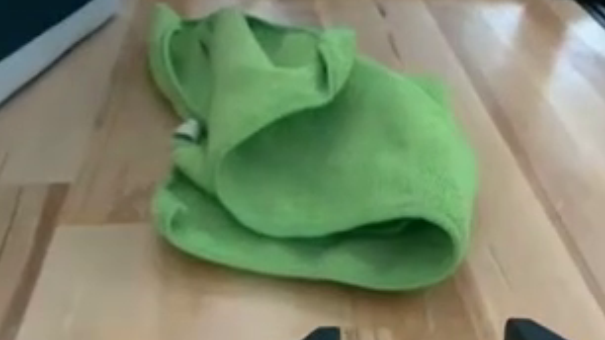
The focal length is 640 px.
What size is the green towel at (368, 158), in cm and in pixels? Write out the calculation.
Physical size ≈ 13.9 cm
Opposite edges: (179, 131), (474, 174)
Size in the image = √((474 - 179)² + (174 - 131)²) = 298 px
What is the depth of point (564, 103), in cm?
42.4
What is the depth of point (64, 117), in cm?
34.1
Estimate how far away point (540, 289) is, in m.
0.278
